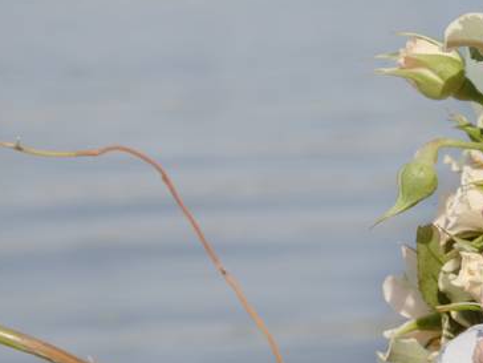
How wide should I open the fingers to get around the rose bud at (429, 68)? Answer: roughly 1.3 cm
